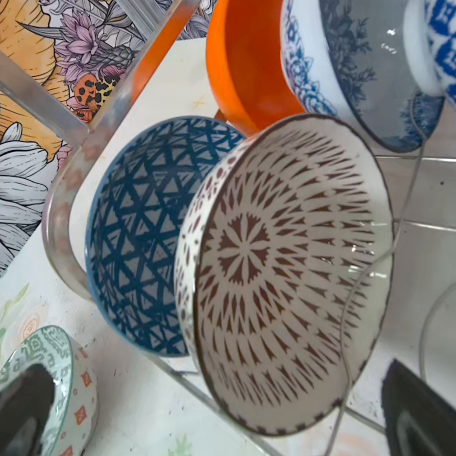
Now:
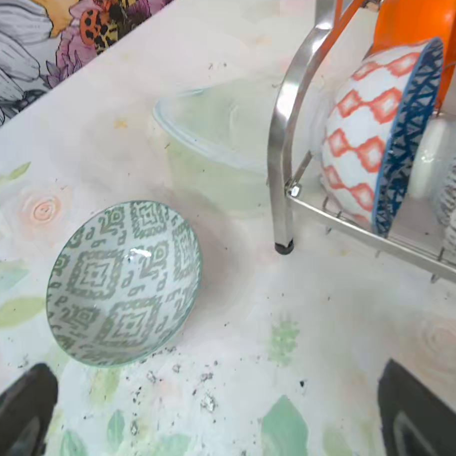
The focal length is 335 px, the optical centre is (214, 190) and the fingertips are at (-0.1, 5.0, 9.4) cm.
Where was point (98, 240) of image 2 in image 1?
[28, 368]
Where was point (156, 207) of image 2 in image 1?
[59, 332]
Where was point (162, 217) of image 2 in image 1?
[65, 339]
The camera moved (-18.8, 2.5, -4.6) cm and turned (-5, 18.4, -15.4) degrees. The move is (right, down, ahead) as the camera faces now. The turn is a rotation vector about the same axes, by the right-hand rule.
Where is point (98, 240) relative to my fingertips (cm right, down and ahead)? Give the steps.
In image 1: (28, 368)
Lens distortion: small
Without the rotation = (28, 368) rotated by (5, -18.4, 15.4) degrees = (-191, 295)
Shift in x = -191 − 98 = -289 px
Pixels from centre = -191 − 214 = -405 px
Depth = (focal length × move right − pixels from centre × move ahead) ÷ shift = (335 × (-18.8) − (-405) × (-4.6)) ÷ (-289) = (-6298 − 1863) ÷ (-289) = -8161 ÷ (-289) = 28.2 cm
Right of the camera ≈ -9.8 cm
Down from the camera ≈ 3.9 cm
Offset = (right, down, depth) − fingertips = (-9.8, 3.9, 28.2) − (-0.1, 5.0, 9.4) = (-9.7, -1.1, 18.8) cm
Between the fingers? no
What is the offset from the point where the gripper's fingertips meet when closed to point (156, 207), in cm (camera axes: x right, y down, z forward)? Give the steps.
In image 1: (59, 332)
Lens distortion: small
Without the rotation = (59, 332) rotated by (5, -18.4, 15.4) degrees = (-131, 258)
Shift in x = -131 − 156 = -287 px
Pixels from centre = -131 − 214 = -345 px
Depth = (focal length × move right − pixels from centre × move ahead) ÷ shift = (335 × (-18.8) − (-345) × (-4.6)) ÷ (-287) = (-6298 − 1587) ÷ (-287) = -7885 ÷ (-287) = 27.5 cm
Right of the camera = (x − centre x) × depth ÷ focal length = (156 − 214) × 27.5 ÷ 335 = -4.8 cm
Down from the camera = (y − centre y) × depth ÷ focal length = (207 − 190) × 27.5 ÷ 335 = 1.4 cm
Offset = (right, down, depth) − fingertips = (-4.8, 1.4, 27.5) − (-0.1, 5.0, 9.4) = (-4.7, -3.6, 18.1) cm
Between the fingers? no
